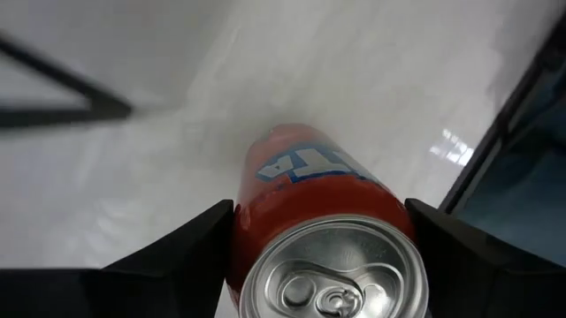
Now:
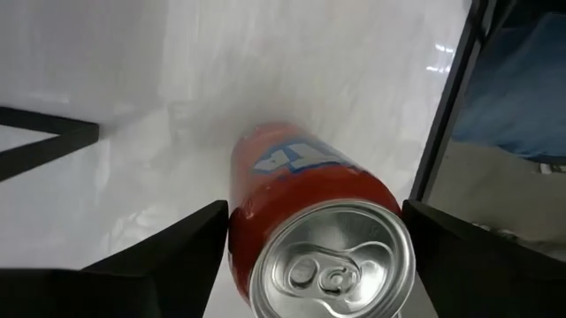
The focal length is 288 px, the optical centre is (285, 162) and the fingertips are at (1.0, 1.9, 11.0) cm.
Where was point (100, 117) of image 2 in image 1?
[133, 101]
